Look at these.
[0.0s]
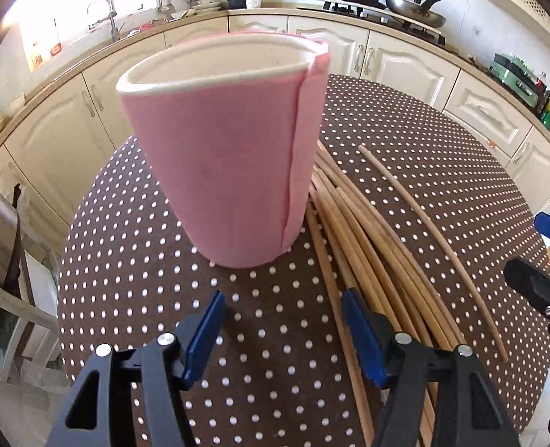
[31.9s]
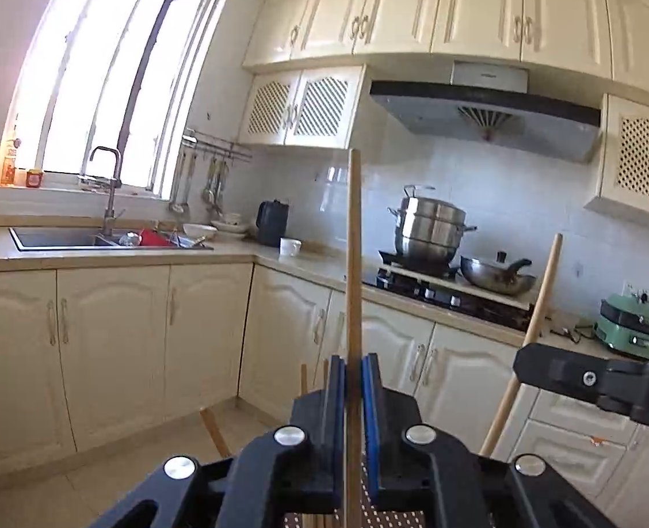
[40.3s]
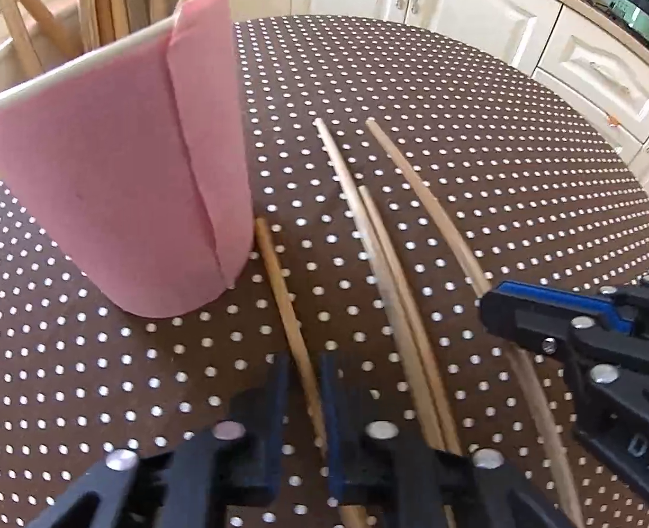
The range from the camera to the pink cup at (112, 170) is 7 cm.
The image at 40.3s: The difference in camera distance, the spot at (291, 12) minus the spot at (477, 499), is 91 cm.
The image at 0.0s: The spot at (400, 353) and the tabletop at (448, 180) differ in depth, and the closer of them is the spot at (400, 353).
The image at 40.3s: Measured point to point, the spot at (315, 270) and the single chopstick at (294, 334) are 3 cm apart.
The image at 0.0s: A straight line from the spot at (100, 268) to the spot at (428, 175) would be 31 cm long.
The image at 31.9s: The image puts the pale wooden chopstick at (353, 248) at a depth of 15 cm.
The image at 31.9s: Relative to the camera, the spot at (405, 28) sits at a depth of 135 cm.
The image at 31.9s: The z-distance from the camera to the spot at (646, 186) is 94 cm.
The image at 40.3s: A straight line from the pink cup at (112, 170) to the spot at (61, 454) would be 11 cm long.
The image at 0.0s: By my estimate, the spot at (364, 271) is 13 cm from the camera.
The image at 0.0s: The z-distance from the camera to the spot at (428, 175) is 20 cm.
